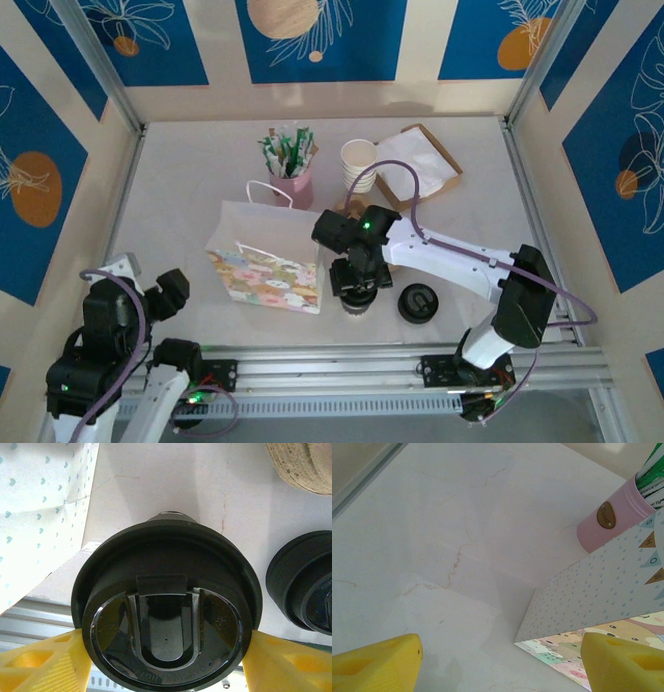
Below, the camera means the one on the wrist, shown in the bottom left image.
The straight-line distance between the gripper tips and the takeout coffee located at (166, 614) is 0.02 metres.
